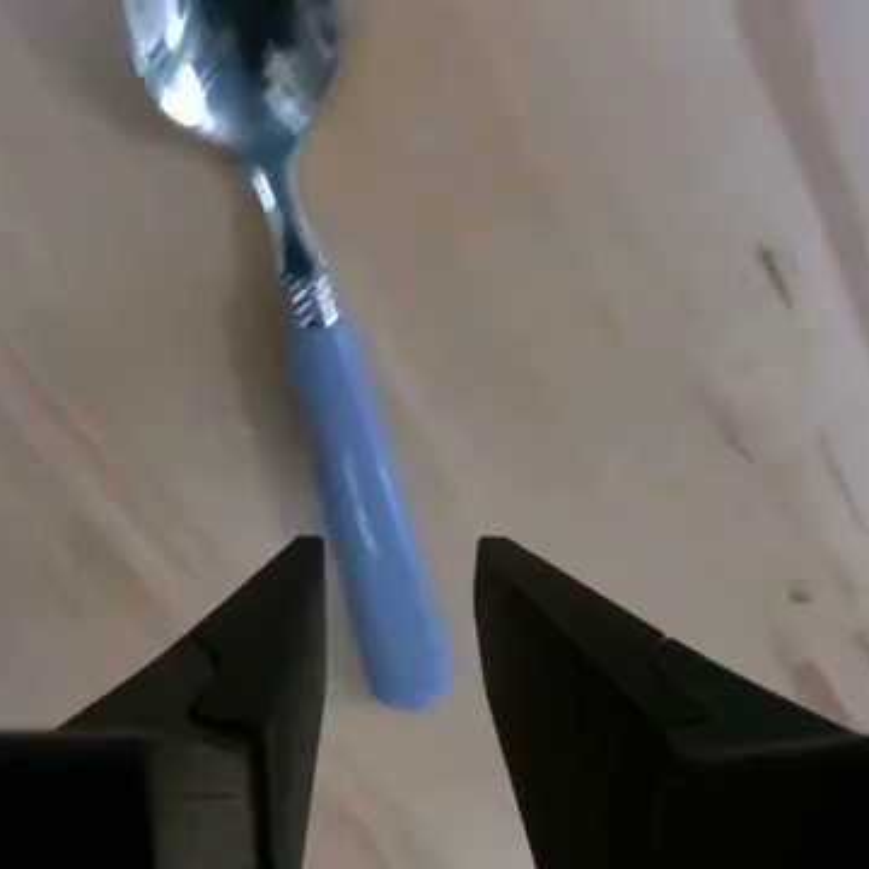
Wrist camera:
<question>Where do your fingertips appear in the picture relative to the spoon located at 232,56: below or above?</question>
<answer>below</answer>
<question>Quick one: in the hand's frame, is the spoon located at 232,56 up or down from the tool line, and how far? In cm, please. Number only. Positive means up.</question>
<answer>7.1</answer>
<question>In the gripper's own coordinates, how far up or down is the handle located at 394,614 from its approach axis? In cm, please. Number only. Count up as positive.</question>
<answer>-3.5</answer>
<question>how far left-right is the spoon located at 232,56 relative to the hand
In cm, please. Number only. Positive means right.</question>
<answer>-2.9</answer>
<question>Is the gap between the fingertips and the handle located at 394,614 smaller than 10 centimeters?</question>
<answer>yes</answer>
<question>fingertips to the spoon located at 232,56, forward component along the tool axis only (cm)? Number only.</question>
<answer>4.6</answer>
